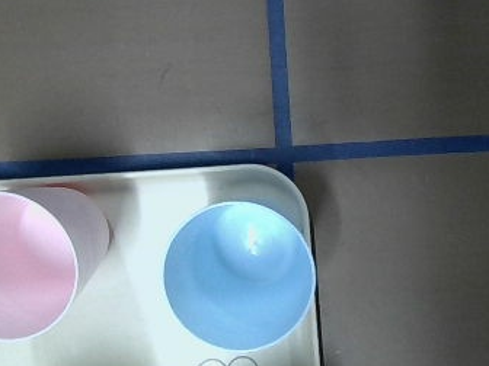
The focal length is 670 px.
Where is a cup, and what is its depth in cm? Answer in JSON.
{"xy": [239, 267], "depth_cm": 41.6}
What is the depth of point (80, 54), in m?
0.402
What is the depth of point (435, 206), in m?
0.413
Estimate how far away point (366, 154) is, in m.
0.410
